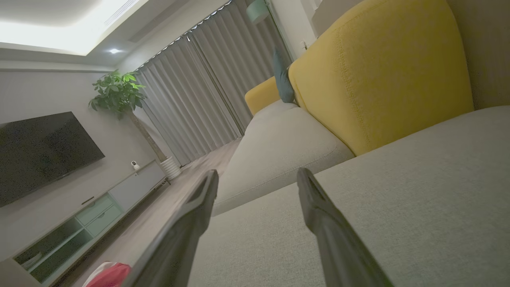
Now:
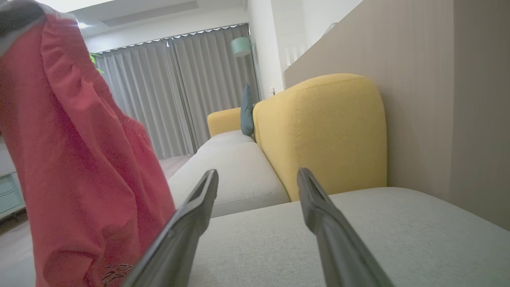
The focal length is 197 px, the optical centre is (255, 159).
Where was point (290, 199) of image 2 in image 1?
[354, 154]
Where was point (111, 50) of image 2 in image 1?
[144, 64]
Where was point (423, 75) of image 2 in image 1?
out of view
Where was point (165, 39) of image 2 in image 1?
[185, 34]
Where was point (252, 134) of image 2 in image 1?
[293, 100]
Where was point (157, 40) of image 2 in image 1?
[178, 38]
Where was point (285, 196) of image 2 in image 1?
[348, 152]
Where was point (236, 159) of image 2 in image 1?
[285, 128]
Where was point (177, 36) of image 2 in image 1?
[194, 27]
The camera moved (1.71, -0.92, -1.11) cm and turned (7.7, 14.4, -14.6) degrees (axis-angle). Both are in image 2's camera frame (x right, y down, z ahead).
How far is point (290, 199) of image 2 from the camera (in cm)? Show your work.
In image 1: (354, 154)
Lens distortion: small
Without the rotation = (354, 154) rotated by (-7.7, -14.4, 14.6) degrees = (294, 197)
Parallax in x = 294 − 290 = 4 px, too small to triangulate
Estimated depth ≈ 71.3 cm
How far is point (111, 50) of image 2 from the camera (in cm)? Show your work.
In image 1: (144, 64)
Lens distortion: small
Without the rotation = (144, 64) rotated by (-7.7, -14.4, 14.6) degrees = (108, 48)
Parallax in x = 108 − 111 = -3 px, too small to triangulate
Estimated depth ≈ 328.7 cm
